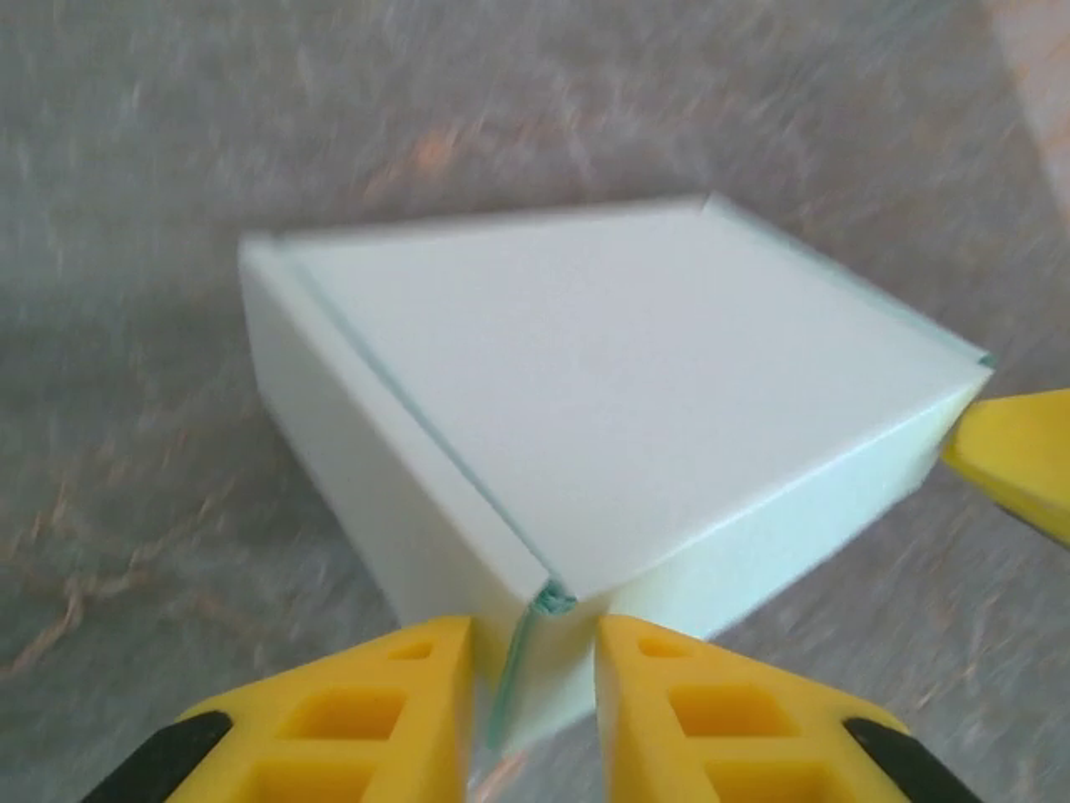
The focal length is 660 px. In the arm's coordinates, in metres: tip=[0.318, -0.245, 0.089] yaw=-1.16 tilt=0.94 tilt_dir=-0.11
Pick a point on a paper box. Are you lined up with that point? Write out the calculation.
Paper box: pixel (562, 419)
Going straight down, the gripper lands at: (535, 646)
Gap right in the image ≈ 0.008 m
Gap up in the image ≈ 0.036 m
Image right, in the arm's axes = (cos(yaw), sin(yaw)) = (cos(-1.16), sin(-1.16)) = (0.399, -0.917)
Image up, in the arm's axes = (-sin(yaw), cos(yaw)) = (0.917, 0.399)
Move = gap right × image right + gap up × image up = 0.008 × (0.399, -0.917) + 0.036 × (0.917, 0.399) = (0.036, 0.007) m
Target = tip + move = (0.318, -0.245) + (0.036, 0.007) = (0.354, -0.238) m
Length of the move = √(0.036² + 0.007²) = 0.037 m
Lined up (within 0.02 m)? 0.037 ≥ 0.02, so no
